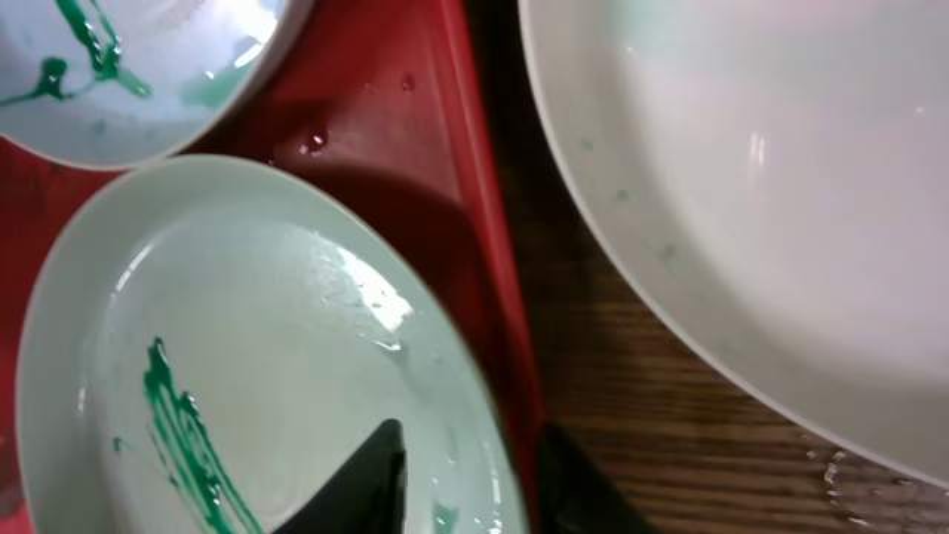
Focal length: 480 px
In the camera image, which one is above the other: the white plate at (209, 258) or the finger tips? the white plate at (209, 258)
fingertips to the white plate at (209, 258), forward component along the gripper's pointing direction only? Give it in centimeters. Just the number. 6.0
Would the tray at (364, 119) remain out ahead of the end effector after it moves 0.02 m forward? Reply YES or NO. YES
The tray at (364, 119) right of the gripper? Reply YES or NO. NO
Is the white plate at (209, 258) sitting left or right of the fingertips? left
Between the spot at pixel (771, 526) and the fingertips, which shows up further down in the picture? the spot at pixel (771, 526)
